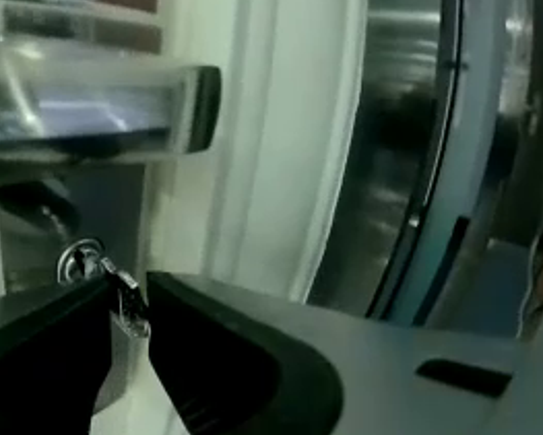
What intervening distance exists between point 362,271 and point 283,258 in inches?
12.55

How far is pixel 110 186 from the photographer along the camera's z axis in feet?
0.338

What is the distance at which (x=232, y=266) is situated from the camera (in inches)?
6.77

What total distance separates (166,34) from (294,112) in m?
0.077

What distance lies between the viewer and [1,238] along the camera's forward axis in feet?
0.236

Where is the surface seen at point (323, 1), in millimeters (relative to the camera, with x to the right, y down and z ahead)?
(36, -109, 150)

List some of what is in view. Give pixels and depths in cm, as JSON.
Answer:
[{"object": "small key", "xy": [124, 299], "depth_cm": 10.2}]

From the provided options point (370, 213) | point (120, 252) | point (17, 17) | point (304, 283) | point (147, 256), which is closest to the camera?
point (17, 17)

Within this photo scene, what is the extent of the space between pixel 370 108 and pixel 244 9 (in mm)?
335

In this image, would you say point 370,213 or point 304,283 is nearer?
point 304,283

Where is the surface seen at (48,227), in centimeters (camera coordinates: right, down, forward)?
(-7.0, 0.7, 8.6)

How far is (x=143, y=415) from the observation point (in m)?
0.212

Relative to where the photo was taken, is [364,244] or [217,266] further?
[364,244]

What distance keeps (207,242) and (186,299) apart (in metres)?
0.059

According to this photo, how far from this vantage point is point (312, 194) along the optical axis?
20.5cm

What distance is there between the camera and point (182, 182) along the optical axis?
5.41 inches

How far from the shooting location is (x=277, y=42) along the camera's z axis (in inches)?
5.24

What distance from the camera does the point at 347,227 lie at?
1.568 ft
